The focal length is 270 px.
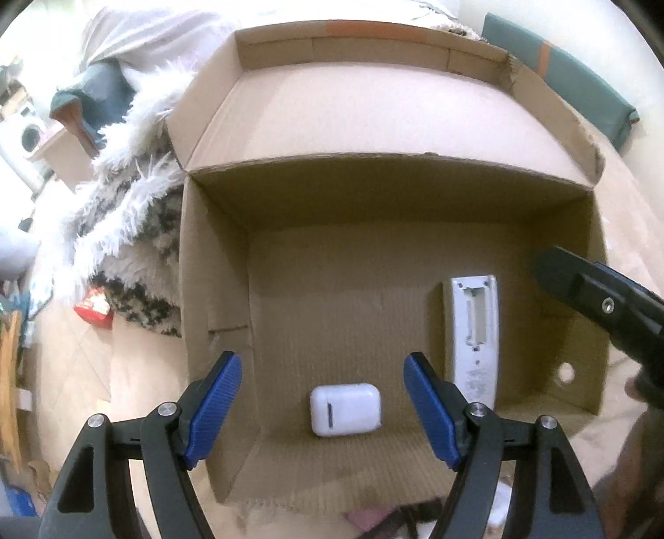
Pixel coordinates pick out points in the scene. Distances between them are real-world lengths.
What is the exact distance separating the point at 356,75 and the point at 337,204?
0.366 feet

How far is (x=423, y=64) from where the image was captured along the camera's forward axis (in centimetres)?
20.0

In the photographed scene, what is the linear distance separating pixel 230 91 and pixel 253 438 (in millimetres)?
269

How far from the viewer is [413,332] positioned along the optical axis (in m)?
0.20

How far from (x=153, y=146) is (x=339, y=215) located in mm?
167

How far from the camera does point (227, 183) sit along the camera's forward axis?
0.13 meters

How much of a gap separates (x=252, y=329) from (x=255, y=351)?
0.02 meters

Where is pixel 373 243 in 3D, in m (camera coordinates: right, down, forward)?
(0.033, -0.021, 0.214)

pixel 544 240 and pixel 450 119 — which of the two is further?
pixel 544 240

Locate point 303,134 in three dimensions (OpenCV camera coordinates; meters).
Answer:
(-0.014, -0.069, 0.125)

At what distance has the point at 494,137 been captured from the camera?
134 mm

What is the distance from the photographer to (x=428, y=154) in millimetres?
119

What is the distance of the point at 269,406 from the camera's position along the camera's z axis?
0.19 meters

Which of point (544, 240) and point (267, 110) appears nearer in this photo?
point (267, 110)

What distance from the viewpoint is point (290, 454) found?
15.5 cm

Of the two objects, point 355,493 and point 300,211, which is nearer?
point 355,493

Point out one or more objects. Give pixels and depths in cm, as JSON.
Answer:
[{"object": "white earbud case", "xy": [346, 409], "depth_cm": 17.8}, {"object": "white remote", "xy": [473, 330], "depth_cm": 18.9}, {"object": "box lid", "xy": [370, 115], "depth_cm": 13.7}, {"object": "open cardboard box", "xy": [211, 291], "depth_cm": 13.7}]

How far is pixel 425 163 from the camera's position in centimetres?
12.2
